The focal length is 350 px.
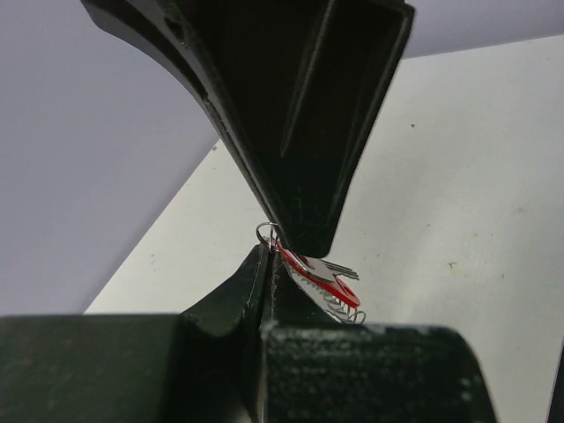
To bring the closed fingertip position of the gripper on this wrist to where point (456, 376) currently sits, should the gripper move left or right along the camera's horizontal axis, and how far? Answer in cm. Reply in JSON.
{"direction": "right", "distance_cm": 2.0}

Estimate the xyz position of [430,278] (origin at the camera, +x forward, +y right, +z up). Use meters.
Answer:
(0.386, 0.168, -0.070)

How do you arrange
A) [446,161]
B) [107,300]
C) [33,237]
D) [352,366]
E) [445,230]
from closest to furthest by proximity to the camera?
[352,366] → [445,230] → [446,161] → [33,237] → [107,300]

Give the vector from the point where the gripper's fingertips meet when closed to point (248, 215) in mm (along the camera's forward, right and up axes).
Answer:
(461, -50, 17)

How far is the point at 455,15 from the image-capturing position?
0.62m

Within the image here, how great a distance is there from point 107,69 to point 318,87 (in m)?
0.69

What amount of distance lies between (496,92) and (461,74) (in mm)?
85

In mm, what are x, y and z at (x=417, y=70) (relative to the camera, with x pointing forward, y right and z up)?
(633, 252, 266)

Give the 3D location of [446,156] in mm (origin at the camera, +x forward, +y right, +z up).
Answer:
(478, 230, 82)

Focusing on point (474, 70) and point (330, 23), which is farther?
point (474, 70)

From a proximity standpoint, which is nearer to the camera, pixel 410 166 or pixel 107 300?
pixel 410 166

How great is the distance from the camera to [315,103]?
9.1 cm

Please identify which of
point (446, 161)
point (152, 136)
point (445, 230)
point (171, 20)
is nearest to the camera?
point (171, 20)

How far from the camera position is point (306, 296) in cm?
9.2

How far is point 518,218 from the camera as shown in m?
0.38

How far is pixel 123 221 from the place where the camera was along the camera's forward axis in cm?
70.9

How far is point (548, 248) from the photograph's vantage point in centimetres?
34.6

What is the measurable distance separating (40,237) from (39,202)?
0.06m

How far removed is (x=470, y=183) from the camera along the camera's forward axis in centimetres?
43.5

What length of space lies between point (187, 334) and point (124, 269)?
2.394ft

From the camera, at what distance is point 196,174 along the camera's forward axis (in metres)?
0.79

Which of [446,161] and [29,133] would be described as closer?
[446,161]

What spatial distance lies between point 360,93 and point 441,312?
33.1 centimetres

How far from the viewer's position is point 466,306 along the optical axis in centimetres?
35.0

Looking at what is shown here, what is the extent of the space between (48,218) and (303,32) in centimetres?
67.0

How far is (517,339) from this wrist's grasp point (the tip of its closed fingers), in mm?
292

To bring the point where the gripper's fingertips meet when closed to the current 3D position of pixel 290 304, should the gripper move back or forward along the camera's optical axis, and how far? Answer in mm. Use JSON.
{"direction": "back", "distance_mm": 64}
